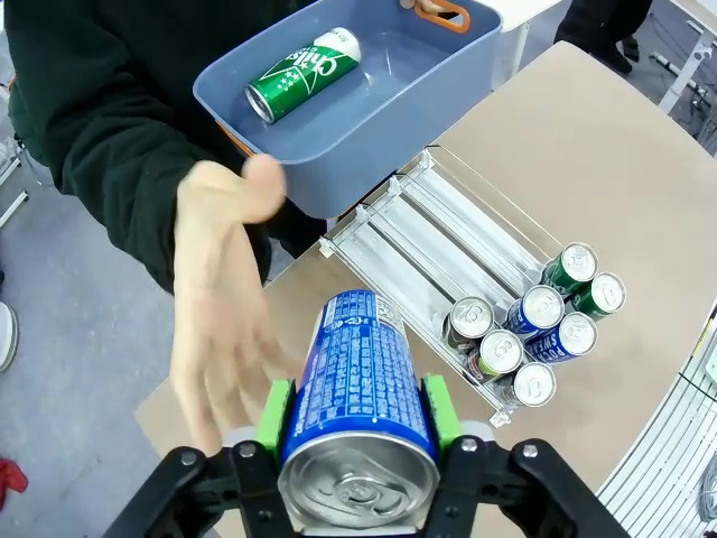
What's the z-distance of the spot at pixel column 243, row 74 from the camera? Around 0.400 m
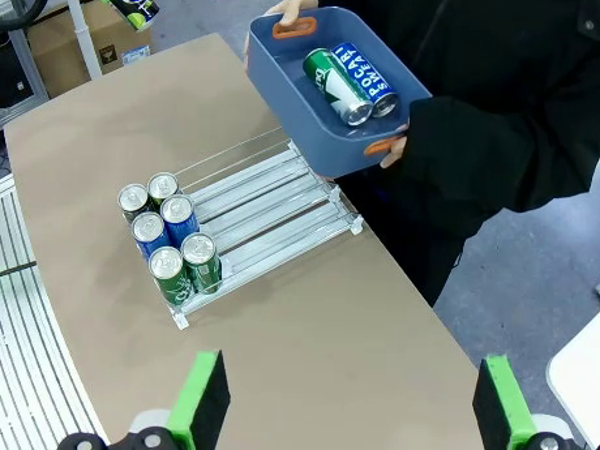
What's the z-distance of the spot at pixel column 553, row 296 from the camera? Around 1.793 m
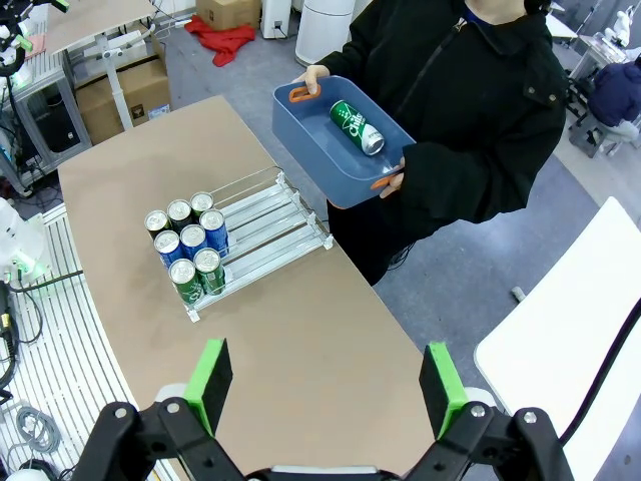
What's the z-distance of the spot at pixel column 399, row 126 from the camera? Around 0.680 m
